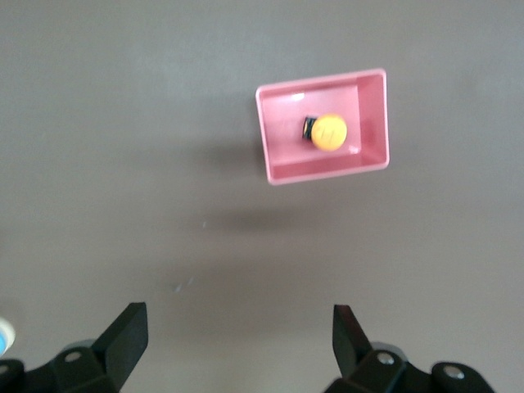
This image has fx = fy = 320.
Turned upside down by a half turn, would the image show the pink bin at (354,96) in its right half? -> no
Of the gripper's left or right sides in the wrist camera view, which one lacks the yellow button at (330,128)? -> left
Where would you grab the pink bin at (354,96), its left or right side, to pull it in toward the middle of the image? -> left
